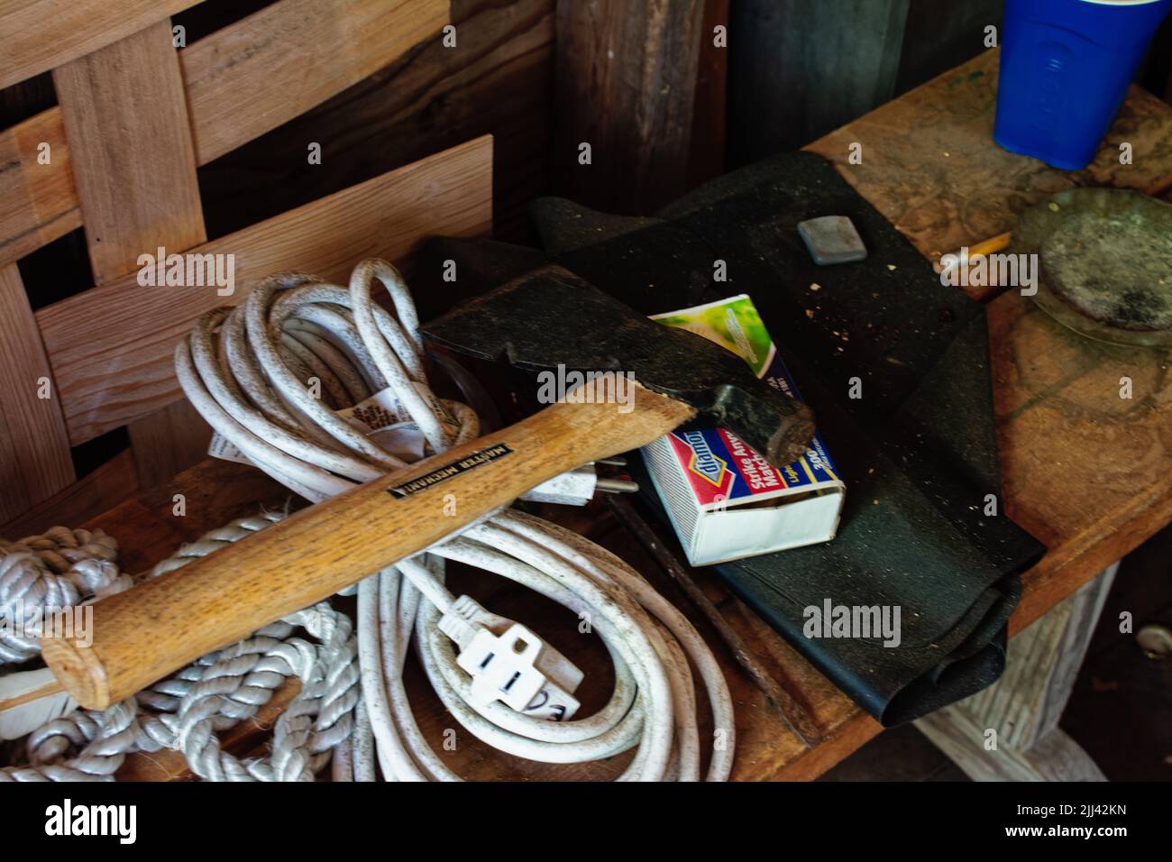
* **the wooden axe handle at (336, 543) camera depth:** 114.4 centimetres
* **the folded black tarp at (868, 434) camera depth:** 135.1 centimetres
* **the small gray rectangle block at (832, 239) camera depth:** 150.7 centimetres
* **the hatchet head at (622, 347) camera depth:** 128.9 centimetres
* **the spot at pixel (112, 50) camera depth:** 128.7 centimetres
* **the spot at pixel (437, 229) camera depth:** 151.7 centimetres
